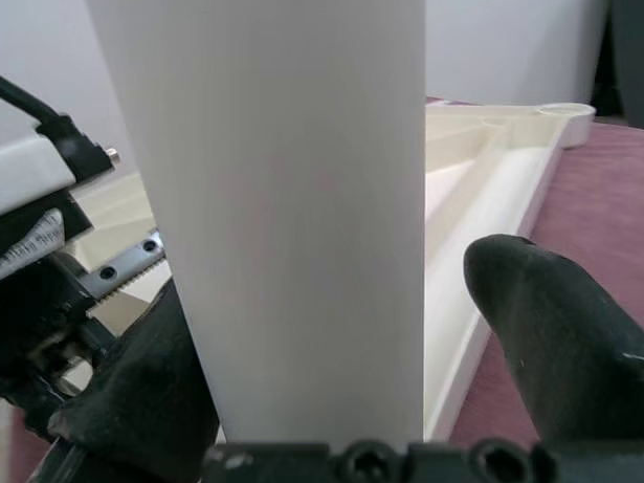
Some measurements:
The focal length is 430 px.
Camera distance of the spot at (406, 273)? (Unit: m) Roughly 0.066 m.
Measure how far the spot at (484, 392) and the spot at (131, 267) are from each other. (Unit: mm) Roughly 151 mm.
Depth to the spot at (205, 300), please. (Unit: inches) Roughly 2.4 in.
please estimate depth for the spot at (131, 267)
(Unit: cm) Roughly 16.5 cm.
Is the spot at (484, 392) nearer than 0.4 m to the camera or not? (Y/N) Y.
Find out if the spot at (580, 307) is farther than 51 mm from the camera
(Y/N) Y.
